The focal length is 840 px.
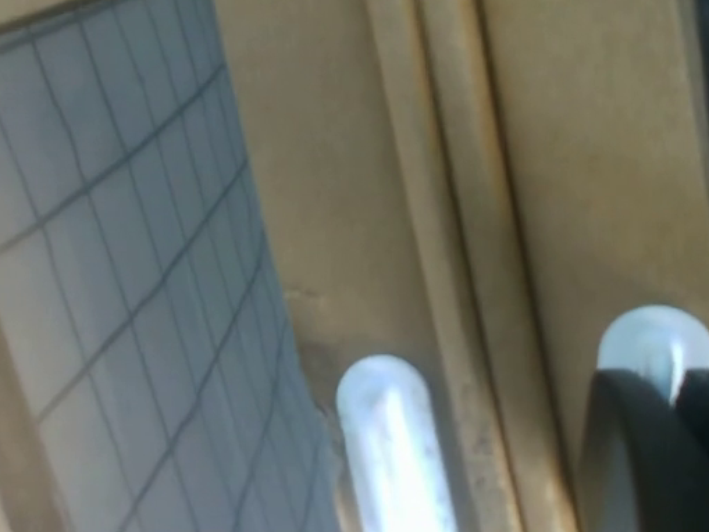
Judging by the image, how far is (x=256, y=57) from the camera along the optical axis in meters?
0.140

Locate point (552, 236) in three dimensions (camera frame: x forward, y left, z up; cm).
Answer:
(12.3, -2.9, 0.4)

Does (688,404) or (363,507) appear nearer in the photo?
(688,404)

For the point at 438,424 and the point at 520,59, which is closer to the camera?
the point at 520,59

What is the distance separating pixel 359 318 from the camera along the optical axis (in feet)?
0.469

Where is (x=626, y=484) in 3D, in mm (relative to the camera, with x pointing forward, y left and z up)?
(99, -32, -25)

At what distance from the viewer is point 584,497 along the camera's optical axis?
12.4cm

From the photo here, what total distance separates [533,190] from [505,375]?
1.14 inches

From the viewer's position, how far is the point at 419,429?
0.139 metres

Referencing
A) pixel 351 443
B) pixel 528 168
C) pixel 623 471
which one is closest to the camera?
pixel 623 471

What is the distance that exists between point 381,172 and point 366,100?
1.2 centimetres

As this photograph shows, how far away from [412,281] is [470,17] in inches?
1.69

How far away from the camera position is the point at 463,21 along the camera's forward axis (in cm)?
12.1

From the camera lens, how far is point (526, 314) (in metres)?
0.127

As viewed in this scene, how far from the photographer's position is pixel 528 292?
0.127m

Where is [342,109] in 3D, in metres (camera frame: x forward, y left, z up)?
(0.137, 0.002, 0.026)

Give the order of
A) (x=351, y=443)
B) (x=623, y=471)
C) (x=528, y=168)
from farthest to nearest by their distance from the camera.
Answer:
(x=351, y=443), (x=528, y=168), (x=623, y=471)

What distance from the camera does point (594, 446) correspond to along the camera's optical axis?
0.117m

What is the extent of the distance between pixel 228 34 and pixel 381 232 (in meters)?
0.042

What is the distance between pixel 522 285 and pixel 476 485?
0.114 feet

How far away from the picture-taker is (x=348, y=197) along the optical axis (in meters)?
0.140

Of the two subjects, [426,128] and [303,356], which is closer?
[426,128]
